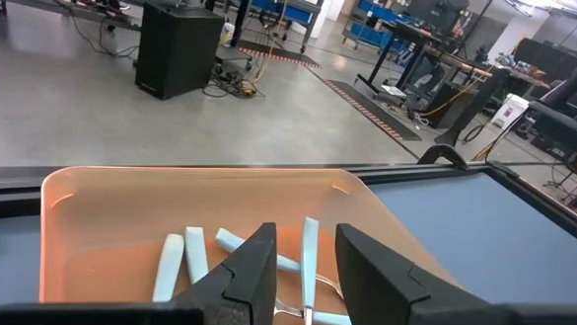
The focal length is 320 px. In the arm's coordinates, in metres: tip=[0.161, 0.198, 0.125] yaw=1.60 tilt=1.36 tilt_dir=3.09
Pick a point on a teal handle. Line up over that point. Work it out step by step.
Teal handle: at (312, 226)
Where the gripper would land: below the image
Gap right in the image ≈ 0.062 m
Gap up in the image ≈ 0.152 m
Image right, in the arm's axes = (cos(yaw), sin(yaw)) = (cos(1.60), sin(1.60)) = (-0.029, 1.000)
Image up, in the arm's axes = (-sin(yaw), cos(yaw)) = (-1.000, -0.029)
Move = gap right × image right + gap up × image up = 0.062 × (-0.029, 1.000) + 0.152 × (-1.000, -0.029) = (-0.154, 0.058) m
Target = tip + move = (0.161, 0.198) + (-0.154, 0.058) = (0.007, 0.256) m
Length of the move = √((-0.154)² + 0.058²) = 0.165 m
Lined up before the move (within 0.02 m)? 0.165 ≥ 0.02, so no
